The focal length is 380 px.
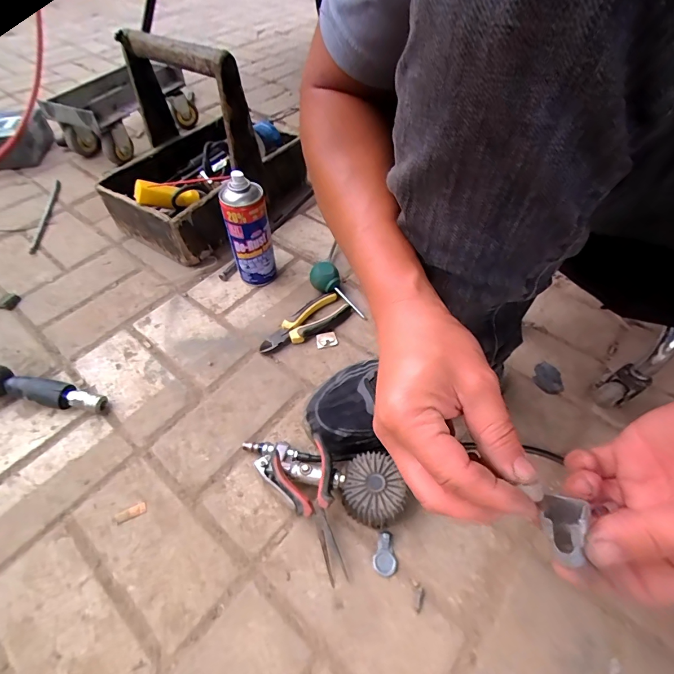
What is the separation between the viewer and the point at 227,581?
1.245 feet

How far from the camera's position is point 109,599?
36.8 centimetres

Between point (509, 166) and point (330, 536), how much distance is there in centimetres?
36.2

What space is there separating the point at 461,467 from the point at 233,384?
0.39 m

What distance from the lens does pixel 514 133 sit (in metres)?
0.17

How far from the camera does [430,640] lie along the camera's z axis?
13.79 inches

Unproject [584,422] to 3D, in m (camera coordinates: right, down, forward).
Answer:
(0.314, 0.110, 0.495)

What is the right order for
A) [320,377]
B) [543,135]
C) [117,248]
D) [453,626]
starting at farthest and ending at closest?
[117,248] → [320,377] → [453,626] → [543,135]

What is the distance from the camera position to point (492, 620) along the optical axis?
1.191 feet

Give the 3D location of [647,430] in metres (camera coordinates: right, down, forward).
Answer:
(0.172, 0.052, 0.216)

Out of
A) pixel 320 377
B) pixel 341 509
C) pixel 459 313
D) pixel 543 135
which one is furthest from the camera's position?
pixel 320 377

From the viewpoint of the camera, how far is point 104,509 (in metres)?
0.42

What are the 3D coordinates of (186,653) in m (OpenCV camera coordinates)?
(-0.138, 0.291, 0.344)

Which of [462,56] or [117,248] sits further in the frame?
[117,248]

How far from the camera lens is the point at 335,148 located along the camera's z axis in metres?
0.29

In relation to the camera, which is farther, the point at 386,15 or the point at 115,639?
the point at 115,639

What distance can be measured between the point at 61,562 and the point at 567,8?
0.56 meters

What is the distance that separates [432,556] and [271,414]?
0.24 metres

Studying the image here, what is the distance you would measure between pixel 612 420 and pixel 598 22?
19.22 inches

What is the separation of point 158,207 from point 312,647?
636 mm

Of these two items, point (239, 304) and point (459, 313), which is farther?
point (239, 304)

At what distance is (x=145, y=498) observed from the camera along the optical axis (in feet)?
1.41

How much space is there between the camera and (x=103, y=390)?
51.2 cm
